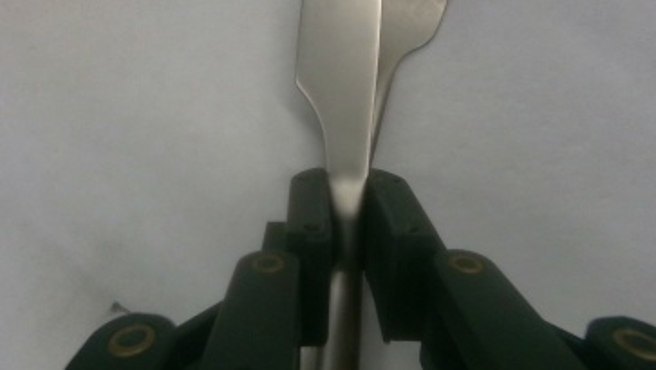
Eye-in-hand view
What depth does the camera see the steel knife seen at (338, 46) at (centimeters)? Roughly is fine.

9 centimeters

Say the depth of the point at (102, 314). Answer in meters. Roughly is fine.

0.12 meters

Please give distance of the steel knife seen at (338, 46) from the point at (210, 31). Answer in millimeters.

51 millimeters

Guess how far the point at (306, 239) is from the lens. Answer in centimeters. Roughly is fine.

7 centimeters

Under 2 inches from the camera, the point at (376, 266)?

no

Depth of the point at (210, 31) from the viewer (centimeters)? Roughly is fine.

12 centimeters

